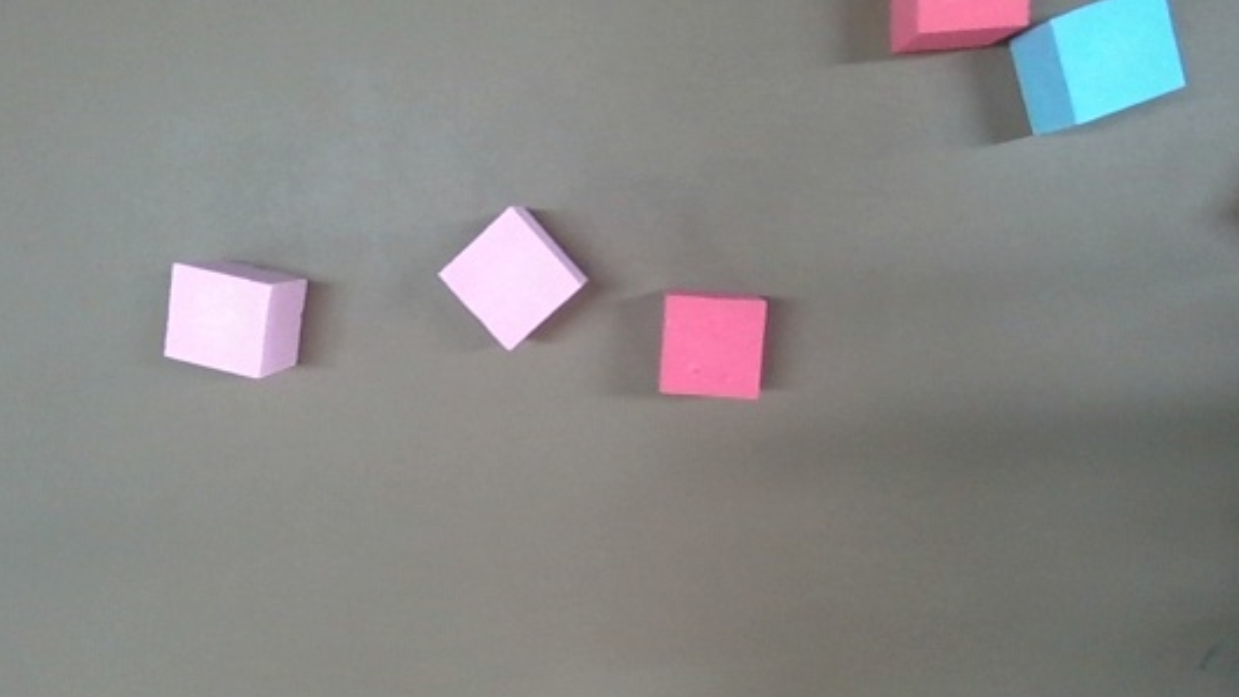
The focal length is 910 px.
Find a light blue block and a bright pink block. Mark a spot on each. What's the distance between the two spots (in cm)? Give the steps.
Light blue block: pixel (1099, 59), depth ≈ 49.8 cm
Bright pink block: pixel (714, 332), depth ≈ 54.6 cm
Offset in the image plane ≈ 25.4 cm
Depth offset = 54.6 - 49.8 = 4.8 cm
Straight-line distance = √(offset in the image plane² + depth offset²) = √(25.4² + 4.8²) = 25.8 cm
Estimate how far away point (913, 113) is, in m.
0.568
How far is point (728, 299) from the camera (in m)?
0.545
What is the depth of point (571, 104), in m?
0.580
